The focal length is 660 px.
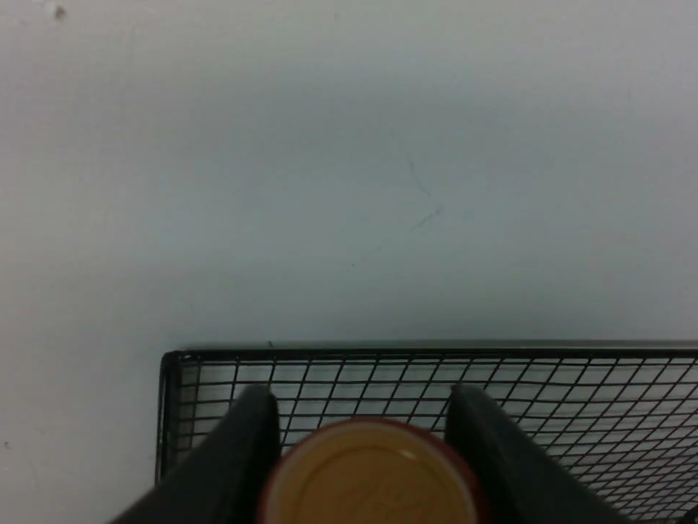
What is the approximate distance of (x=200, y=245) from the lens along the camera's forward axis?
0.231 meters

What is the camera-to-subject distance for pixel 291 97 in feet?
0.659

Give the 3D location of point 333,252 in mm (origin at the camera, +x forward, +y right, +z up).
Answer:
(244, -6, 3)

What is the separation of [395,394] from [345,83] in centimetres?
15.6

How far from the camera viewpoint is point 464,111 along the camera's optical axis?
0.214 m

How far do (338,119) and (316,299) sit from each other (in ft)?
0.252

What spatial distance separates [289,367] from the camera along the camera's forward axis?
27.8 cm

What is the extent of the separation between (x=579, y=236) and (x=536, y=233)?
0.061 feet

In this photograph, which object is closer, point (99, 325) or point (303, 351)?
point (99, 325)

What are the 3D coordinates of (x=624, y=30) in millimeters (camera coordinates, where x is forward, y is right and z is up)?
(204, 85, 71)

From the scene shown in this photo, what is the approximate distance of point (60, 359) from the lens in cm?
25.2

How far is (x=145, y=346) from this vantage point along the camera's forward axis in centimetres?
25.5

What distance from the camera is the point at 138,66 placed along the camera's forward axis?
18.7 cm

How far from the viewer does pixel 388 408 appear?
31.2 cm

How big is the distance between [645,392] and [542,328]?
0.089 metres

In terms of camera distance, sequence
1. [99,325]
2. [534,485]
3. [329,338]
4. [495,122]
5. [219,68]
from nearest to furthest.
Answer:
[534,485] → [219,68] → [495,122] → [99,325] → [329,338]

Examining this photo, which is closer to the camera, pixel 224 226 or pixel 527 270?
pixel 224 226

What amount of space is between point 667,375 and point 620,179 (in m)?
0.135

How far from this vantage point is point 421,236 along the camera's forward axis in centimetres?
24.6

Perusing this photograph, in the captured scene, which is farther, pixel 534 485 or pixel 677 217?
pixel 677 217

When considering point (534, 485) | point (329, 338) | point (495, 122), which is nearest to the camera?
point (534, 485)

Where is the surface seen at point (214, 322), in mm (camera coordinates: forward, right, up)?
(255, -52, -23)

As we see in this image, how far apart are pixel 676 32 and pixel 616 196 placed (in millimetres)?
64
